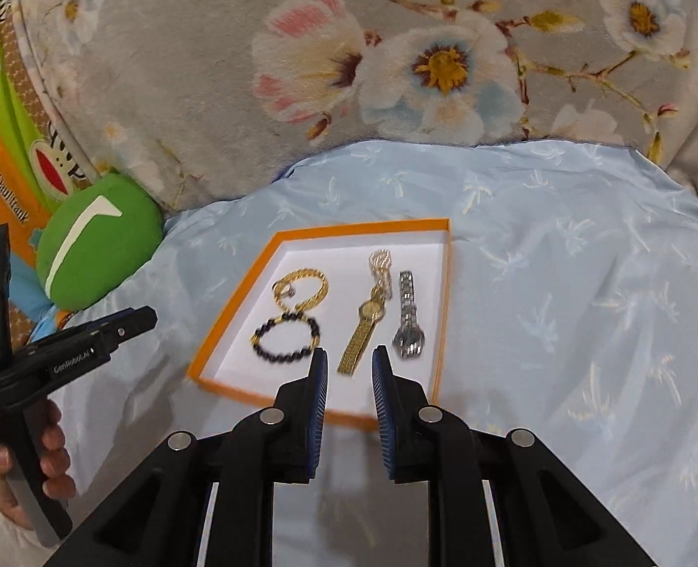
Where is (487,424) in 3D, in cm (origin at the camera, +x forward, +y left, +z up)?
(17.0, -9.1, -9.3)

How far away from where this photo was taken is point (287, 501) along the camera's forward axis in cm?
16.2

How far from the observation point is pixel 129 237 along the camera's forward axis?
1.647ft

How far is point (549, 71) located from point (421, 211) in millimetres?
263

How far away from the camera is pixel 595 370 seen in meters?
0.158

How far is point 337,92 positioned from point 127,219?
49.2 cm

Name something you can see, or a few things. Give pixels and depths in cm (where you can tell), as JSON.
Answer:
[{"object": "grey floral blanket", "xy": [397, 52], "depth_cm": 28.8}, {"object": "pearl bracelet", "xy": [380, 263]}, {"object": "green cushion", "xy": [97, 243], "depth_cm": 46.7}, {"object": "silver watch", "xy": [409, 317], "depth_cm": 25.0}, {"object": "silver ring", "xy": [289, 291]}, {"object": "black bead bracelet", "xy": [284, 341]}]

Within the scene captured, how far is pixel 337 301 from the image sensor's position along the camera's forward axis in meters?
0.293

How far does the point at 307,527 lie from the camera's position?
0.481 ft

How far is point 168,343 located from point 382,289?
26.0cm

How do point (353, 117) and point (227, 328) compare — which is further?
point (353, 117)

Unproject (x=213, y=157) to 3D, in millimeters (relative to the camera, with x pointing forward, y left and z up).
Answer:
(464, 239, 221)

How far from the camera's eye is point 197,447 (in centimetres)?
6.4

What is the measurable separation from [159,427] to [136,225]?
1.532 ft

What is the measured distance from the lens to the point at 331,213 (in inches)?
14.77

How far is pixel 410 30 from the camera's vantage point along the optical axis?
25.8 centimetres

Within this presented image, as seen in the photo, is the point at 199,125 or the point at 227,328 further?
the point at 199,125

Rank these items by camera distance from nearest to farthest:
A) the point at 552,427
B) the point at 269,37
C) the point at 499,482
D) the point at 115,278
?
the point at 499,482 → the point at 552,427 → the point at 269,37 → the point at 115,278
